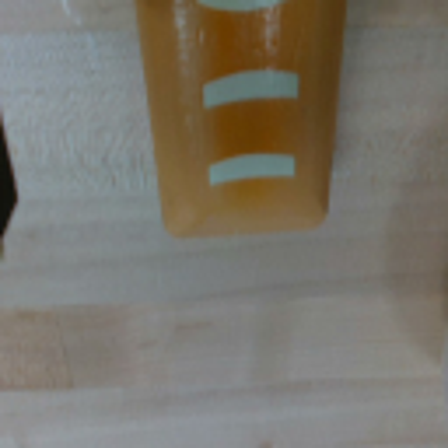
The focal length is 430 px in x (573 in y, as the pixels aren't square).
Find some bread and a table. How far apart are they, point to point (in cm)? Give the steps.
Bread: pixel (243, 113), depth ~ 9.1 cm
Table: pixel (229, 334), depth ~ 15.9 cm
Gap in the image plane ~ 4.8 cm
Depth gap = 15.9 - 9.1 = 6.8 cm
Straight-line distance = sqrt(gap in the image plane**2 + depth gap**2) = sqrt(4.8**2 + 6.8**2) = 8.3 cm
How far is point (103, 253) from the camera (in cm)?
14.1
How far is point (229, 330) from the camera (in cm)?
15.8
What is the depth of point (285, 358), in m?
0.17
